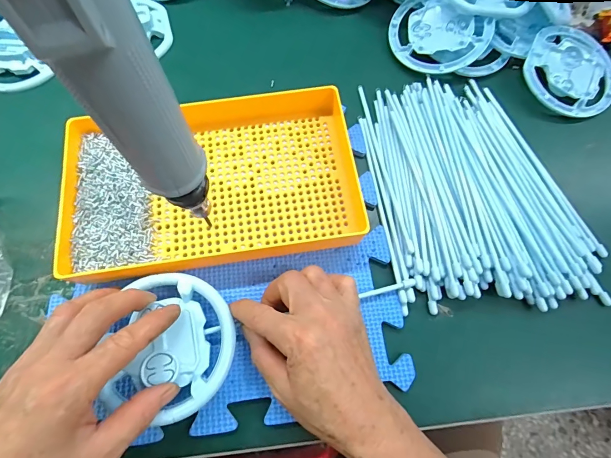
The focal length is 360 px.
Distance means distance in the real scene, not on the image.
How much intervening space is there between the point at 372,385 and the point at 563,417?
45.17 inches

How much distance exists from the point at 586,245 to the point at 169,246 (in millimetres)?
368

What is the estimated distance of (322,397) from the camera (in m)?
0.226

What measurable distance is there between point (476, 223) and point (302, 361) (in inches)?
7.76

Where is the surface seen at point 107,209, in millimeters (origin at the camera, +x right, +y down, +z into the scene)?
(-167, -17, 305)

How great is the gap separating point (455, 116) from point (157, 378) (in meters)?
0.353

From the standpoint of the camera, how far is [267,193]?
32.5cm

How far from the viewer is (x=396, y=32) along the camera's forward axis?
15.97 inches

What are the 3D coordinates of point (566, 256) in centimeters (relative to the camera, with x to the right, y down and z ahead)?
(22.7, 2.4, 31.5)

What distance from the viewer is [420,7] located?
40.6 cm

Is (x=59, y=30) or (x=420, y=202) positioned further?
(x=420, y=202)

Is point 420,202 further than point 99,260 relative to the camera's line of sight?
Yes

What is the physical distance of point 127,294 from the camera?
0.249 meters

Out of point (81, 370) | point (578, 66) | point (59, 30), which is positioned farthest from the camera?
point (578, 66)

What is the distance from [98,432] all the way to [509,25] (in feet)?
1.768

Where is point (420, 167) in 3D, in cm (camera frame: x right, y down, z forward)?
(11.1, -5.9, 34.5)

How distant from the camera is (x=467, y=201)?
1.069 ft

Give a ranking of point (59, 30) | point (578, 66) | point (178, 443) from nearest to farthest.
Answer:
point (59, 30)
point (178, 443)
point (578, 66)

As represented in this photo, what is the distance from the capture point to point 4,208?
34.5 centimetres

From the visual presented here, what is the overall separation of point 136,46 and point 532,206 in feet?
1.127

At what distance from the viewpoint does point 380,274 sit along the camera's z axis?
0.319 meters

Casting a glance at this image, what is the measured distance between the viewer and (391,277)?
1.038 feet

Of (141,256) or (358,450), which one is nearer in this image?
(358,450)
